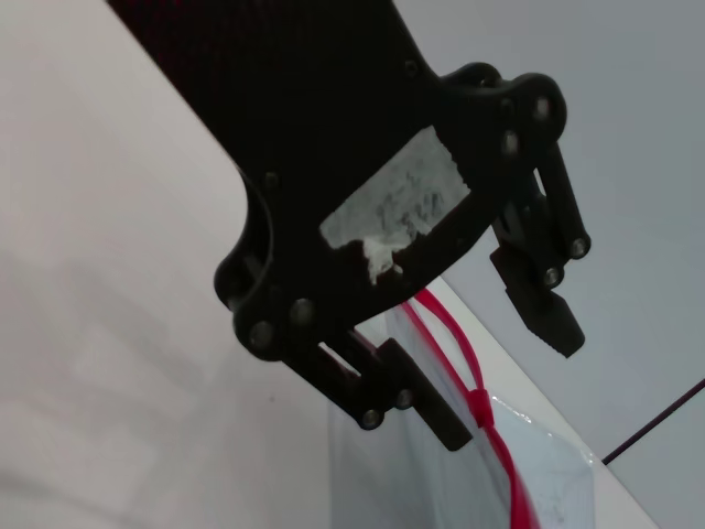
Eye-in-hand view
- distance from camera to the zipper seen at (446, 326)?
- Somewhere near 47.9 cm.
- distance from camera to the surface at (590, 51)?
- Somewhere near 41.2 cm.
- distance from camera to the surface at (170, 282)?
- Somewhere near 37.6 cm.
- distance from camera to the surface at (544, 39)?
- Somewhere near 43.0 cm.
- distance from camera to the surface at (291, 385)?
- Somewhere near 36.7 cm.
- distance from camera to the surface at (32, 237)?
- Somewhere near 35.0 cm.
